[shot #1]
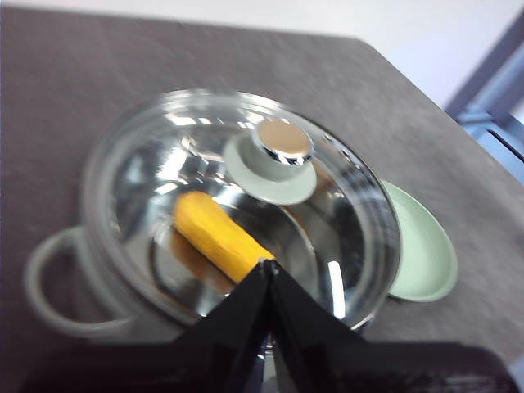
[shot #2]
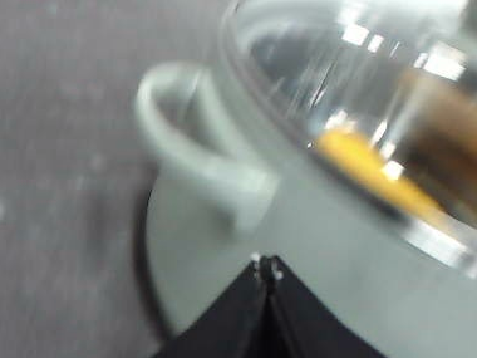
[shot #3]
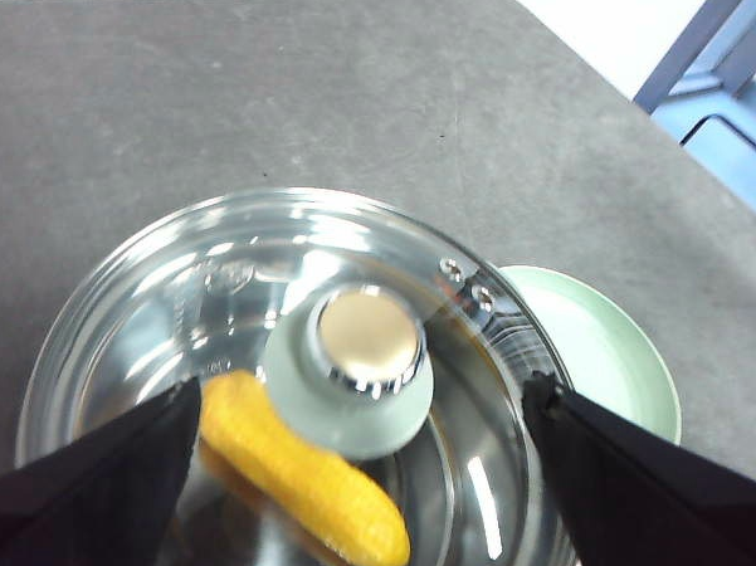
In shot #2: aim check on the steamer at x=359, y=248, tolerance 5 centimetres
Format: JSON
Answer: {"result": true}
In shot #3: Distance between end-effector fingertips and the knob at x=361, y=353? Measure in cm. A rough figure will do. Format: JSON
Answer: {"result_cm": 7}
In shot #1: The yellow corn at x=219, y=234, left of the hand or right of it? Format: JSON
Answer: {"result": "left"}
